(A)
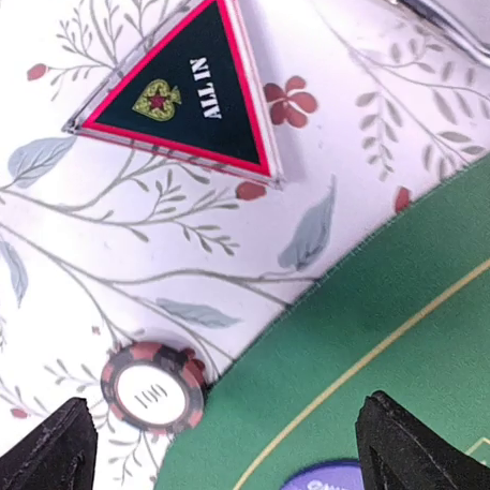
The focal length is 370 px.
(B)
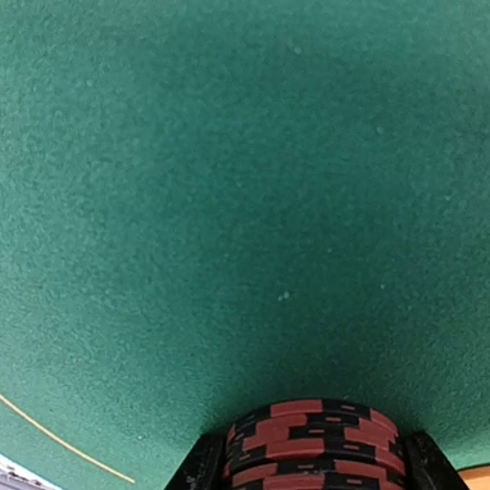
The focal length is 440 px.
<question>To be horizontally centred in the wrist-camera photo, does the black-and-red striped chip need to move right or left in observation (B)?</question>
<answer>left</answer>
